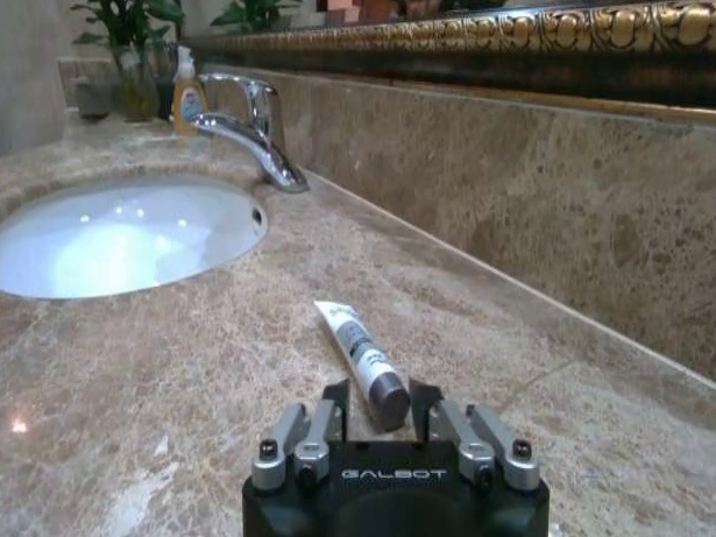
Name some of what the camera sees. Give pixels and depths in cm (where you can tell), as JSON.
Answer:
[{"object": "sink", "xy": [114, 233]}, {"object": "dark cap", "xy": [389, 400], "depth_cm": 21.2}]

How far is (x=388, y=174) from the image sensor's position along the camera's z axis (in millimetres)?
507

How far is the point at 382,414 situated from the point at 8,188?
2.240 ft

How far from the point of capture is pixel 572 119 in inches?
11.90

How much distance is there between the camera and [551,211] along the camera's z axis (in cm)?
32.7

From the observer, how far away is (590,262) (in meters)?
0.305

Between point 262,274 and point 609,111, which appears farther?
point 262,274

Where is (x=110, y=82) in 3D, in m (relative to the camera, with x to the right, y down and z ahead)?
(-0.731, -0.412, 1.121)

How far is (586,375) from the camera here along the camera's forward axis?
0.257m

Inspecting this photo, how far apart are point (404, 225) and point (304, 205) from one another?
5.94 inches

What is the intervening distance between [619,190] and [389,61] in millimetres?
285

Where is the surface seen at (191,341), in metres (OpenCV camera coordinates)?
(-0.124, 0.041, 0.281)

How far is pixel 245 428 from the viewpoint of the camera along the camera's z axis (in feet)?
0.712

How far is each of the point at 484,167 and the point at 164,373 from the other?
1.027ft

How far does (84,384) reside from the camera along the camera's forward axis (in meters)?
0.243

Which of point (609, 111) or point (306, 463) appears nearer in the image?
point (306, 463)

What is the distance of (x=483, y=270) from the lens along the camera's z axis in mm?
383
